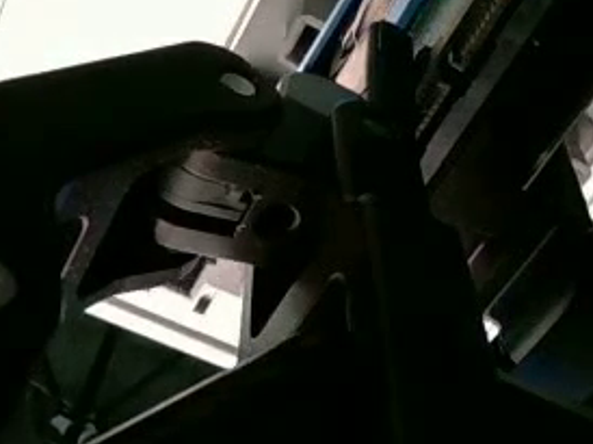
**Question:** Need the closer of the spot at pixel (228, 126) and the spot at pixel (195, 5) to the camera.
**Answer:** spot at pixel (228, 126)

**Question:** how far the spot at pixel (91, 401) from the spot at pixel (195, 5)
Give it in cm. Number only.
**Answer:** 112.7

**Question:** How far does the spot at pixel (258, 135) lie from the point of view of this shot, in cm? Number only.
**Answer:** 10.9

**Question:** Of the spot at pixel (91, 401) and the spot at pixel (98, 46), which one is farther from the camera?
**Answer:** spot at pixel (91, 401)

